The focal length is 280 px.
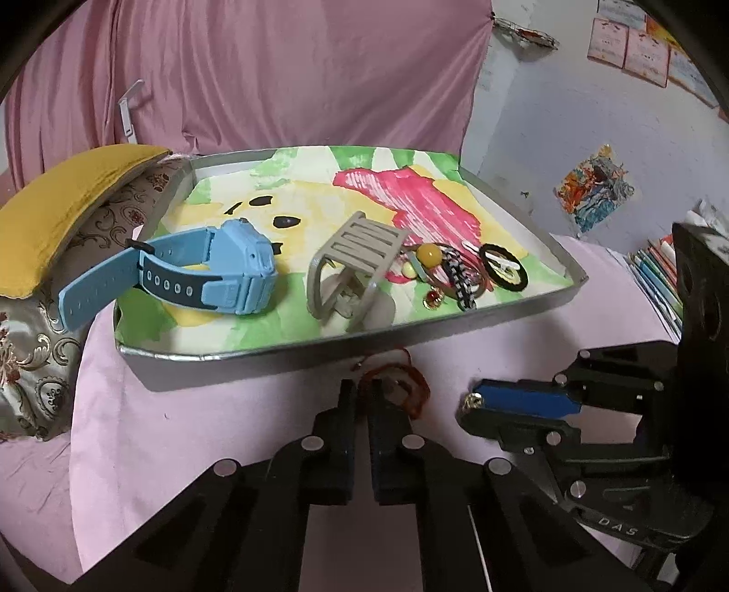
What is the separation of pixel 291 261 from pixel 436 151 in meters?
1.321

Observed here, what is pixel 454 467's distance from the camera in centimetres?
6.6

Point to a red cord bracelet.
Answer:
[417,387]

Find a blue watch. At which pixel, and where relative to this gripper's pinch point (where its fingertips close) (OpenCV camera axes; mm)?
[219, 273], offset (-61, -54, -21)

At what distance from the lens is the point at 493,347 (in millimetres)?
167

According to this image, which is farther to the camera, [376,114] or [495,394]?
[376,114]

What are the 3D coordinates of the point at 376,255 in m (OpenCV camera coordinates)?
(0.007, -0.027, 0.119)

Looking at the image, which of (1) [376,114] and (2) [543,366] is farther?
(1) [376,114]

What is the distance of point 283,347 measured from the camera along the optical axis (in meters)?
0.106

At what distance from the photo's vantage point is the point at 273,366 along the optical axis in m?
0.119

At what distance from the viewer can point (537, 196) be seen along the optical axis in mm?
1001

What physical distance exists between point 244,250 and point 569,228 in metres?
1.227

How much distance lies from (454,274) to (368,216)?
0.098 meters

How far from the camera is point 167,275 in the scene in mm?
100

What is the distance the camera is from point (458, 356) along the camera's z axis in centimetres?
15.7

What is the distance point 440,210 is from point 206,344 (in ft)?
0.858

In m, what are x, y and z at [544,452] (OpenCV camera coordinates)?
(0.078, 0.058, 0.090)

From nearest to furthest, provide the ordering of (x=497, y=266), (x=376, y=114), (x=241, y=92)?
(x=497, y=266)
(x=241, y=92)
(x=376, y=114)

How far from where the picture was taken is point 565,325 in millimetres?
203
